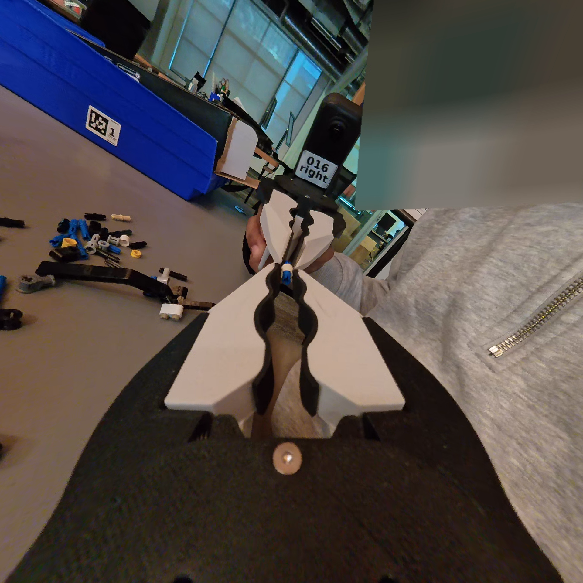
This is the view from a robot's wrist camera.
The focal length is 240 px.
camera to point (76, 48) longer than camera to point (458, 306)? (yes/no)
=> Yes
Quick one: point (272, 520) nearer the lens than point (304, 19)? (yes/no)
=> Yes
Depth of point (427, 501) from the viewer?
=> 4.5 centimetres
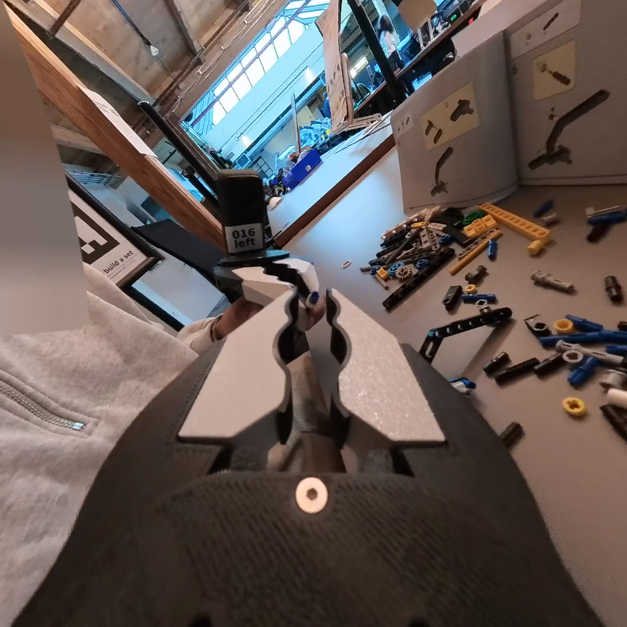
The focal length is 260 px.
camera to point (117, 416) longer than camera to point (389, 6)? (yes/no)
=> No
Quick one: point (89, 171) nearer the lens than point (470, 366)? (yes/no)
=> No
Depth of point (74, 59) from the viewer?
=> 312.1 centimetres
